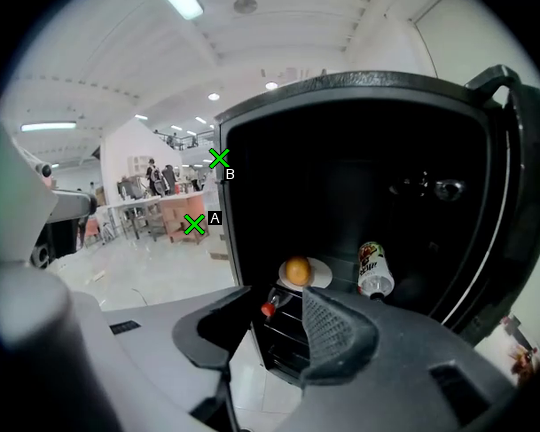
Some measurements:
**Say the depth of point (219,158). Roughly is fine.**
approximately 220 mm

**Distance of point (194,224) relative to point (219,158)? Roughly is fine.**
approximately 2253 mm

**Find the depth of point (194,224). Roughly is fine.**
approximately 2116 mm

